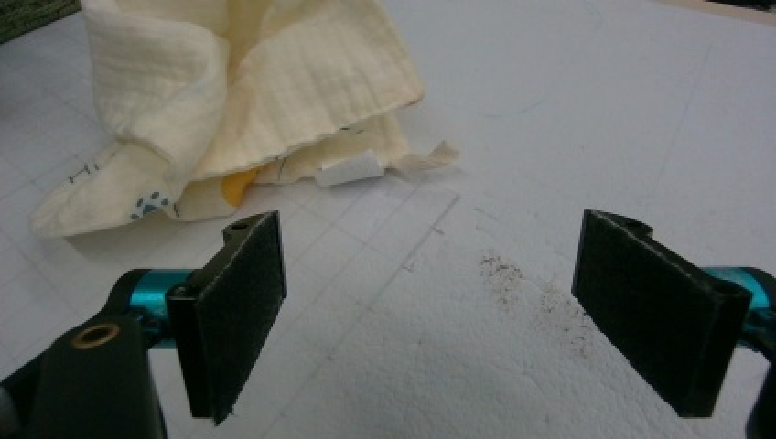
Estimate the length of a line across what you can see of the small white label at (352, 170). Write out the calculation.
Physical span ≈ 3.3 cm
Edge pixels: (317, 184), (379, 161)
Span in pixels = √((379 − 317)² + (184 − 161)²) = 66 px
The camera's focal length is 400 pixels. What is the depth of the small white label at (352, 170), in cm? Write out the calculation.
Distance from the camera = focal length × physical span / span in pixels = 400 × 3.3 / 66 = 20.0 cm
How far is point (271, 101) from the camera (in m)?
0.20
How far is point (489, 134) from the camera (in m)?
0.22
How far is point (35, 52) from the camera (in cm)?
30.7
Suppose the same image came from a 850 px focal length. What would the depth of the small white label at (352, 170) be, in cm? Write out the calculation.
Distance from the camera = focal length × physical span / span in pixels = 850 × 3.3 / 66 = 42.5 cm
